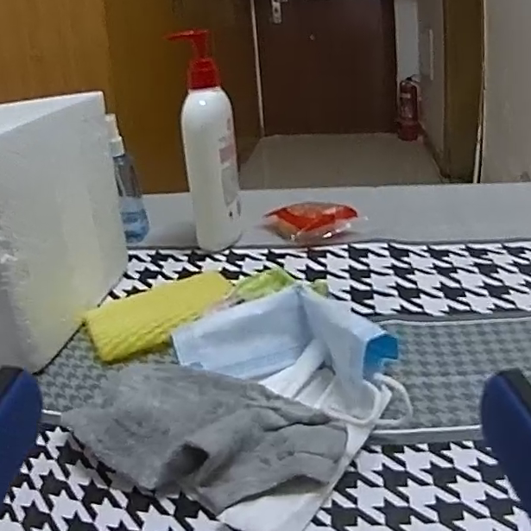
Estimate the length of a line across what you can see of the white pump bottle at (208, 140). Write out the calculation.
True span ≈ 19.8 cm
Edge pixels: (196, 29), (220, 247)
Span in pixels = √((220 - 196)² + (247 - 29)²) = 219 px
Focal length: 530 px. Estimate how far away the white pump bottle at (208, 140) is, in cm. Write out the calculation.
Depth = focal length × true span / span in pixels = 530 × 19.8 / 219 = 47.9 cm
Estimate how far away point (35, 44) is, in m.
1.473
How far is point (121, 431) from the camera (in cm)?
23.9
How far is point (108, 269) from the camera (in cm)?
42.6
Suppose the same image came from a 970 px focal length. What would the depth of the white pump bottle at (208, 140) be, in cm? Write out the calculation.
Depth = focal length × true span / span in pixels = 970 × 19.8 / 219 = 87.7 cm
